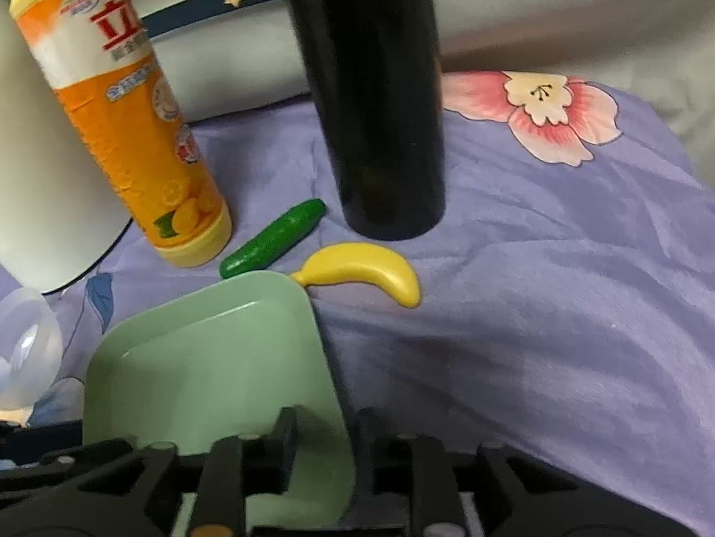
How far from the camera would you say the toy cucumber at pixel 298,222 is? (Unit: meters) 0.228
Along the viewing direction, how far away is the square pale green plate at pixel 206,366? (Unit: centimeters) 20.1
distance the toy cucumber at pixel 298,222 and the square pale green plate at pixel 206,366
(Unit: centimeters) 9.9
